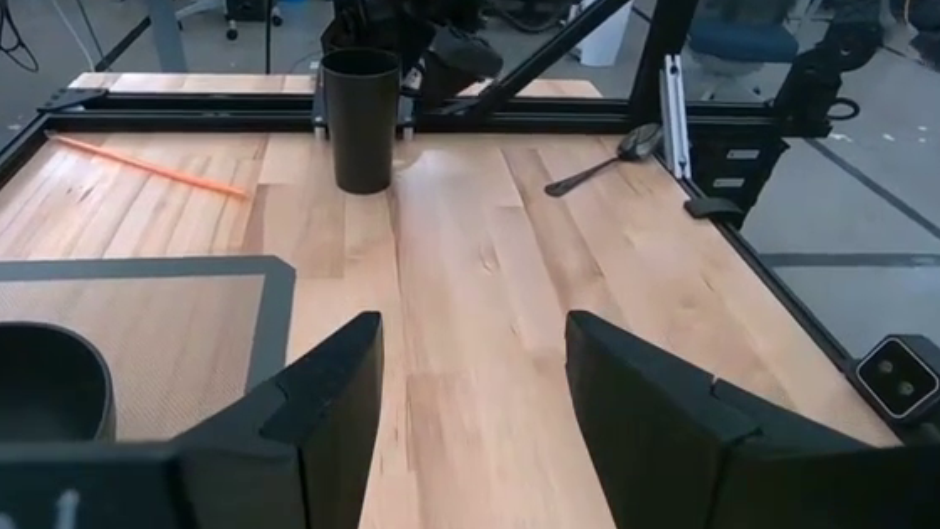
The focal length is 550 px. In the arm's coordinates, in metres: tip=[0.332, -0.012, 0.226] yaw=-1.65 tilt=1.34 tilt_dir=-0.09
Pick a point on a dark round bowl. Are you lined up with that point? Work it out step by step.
Dark round bowl: at (5, 382)
Spot straight below the gripper: below the picture
Error right in the picture ≈ -0.250 m
Error up in the picture ≈ 0.136 m
Picture right, in the arm's axes = (cos(yaw), sin(yaw)) = (cos(-1.65), sin(-1.65)) = (-0.079, -0.997)
Picture up, in the arm's axes = (-sin(yaw), cos(yaw)) = (0.997, -0.079)
Move = error right × picture right + error up × picture up = -0.250 × (-0.079, -0.997) + 0.136 × (0.997, -0.079) = (0.155, 0.239) m
New position = tip + move = (0.332, -0.012) + (0.155, 0.239) = (0.487, 0.227) m
Distance to move = √(0.155² + 0.239²) = 0.285 m
Lined up (within 0.02 m)? 0.285 ≥ 0.02, so no
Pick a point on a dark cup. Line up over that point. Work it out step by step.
Dark cup: at (366, 128)
Spot straight below the gripper: below the picture
Error right in the picture ≈ -0.066 m
Error up in the picture ≈ 0.420 m
Picture right, in the arm's axes = (cos(yaw), sin(yaw)) = (cos(-1.65), sin(-1.65)) = (-0.079, -0.997)
Picture up, in the arm's axes = (-sin(yaw), cos(yaw)) = (0.997, -0.079)
Move = error right × picture right + error up × picture up = -0.066 × (-0.079, -0.997) + 0.420 × (0.997, -0.079) = (0.424, 0.033) m
New position = tip + move = (0.332, -0.012) + (0.424, 0.033) = (0.756, 0.021) m
Distance to move = √(0.424² + 0.033²) = 0.425 m
Lined up already (within 0.02 m)? 0.425 ≥ 0.02, so no
